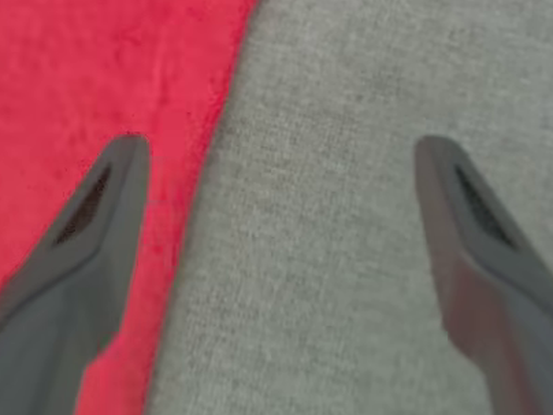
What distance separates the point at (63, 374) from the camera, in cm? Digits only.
7.5
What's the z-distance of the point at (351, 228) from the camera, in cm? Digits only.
17.3
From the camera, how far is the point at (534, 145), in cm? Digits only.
17.5
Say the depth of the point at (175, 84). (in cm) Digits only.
16.9
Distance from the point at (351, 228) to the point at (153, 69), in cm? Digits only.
6.5
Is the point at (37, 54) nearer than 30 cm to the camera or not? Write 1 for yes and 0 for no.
1
